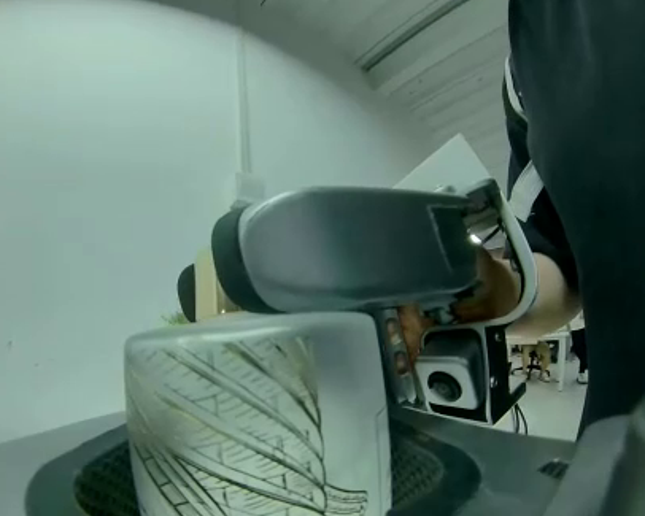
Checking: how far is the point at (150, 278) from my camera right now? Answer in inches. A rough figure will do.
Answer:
16 in
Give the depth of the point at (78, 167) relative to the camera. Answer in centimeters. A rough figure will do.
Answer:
35 cm
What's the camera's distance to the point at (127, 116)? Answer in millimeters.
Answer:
448 mm
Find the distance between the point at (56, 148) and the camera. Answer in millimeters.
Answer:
315 mm
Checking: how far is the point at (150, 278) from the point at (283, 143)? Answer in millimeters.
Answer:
630 mm
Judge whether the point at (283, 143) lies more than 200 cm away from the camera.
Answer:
No
